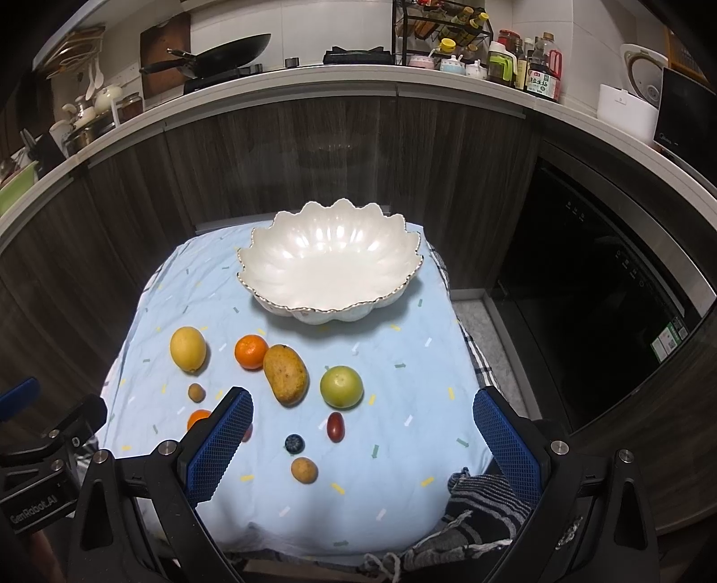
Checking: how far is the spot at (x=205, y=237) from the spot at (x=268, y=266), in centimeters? 24.3
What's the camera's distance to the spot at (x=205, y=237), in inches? 21.4
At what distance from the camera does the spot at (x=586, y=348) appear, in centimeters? 49.6
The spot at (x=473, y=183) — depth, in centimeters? 67.3
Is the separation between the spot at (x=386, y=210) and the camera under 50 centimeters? no
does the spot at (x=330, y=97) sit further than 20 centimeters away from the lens yes
